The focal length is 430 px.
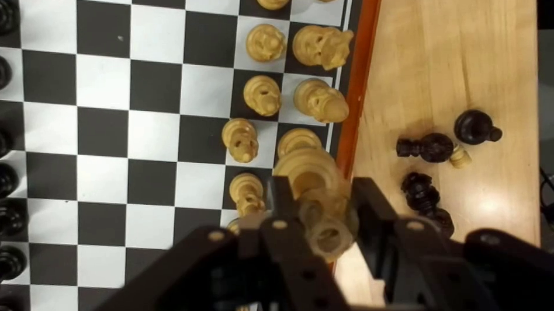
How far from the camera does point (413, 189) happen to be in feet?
1.271

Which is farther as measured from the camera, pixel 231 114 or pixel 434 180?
pixel 434 180

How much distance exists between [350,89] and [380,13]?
0.068m

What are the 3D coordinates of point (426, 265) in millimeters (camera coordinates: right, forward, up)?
(35, 103, -26)

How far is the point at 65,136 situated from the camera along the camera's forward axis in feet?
1.075

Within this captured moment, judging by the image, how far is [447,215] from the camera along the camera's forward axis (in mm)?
398

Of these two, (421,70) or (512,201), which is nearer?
(421,70)

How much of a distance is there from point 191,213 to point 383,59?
0.211m

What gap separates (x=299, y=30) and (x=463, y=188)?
221 mm

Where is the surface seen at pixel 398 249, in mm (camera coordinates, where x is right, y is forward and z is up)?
(34, 124, -27)

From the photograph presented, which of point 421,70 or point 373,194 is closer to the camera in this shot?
point 373,194

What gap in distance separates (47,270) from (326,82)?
0.287m

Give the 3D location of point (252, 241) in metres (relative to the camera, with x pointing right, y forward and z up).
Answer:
(-0.007, 0.125, -0.025)

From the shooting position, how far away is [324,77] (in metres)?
0.349

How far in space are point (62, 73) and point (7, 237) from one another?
15.0 cm

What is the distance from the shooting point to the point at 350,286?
429 millimetres

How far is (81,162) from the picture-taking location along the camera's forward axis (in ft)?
1.105

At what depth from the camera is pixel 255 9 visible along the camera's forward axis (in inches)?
12.72

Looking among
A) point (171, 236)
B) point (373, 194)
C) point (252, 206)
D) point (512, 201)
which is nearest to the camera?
point (373, 194)

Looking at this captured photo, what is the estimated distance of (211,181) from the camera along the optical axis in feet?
1.186

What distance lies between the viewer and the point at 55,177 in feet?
1.103

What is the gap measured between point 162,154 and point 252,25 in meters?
0.126

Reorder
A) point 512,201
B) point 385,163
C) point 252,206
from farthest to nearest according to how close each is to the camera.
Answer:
point 512,201 > point 385,163 > point 252,206
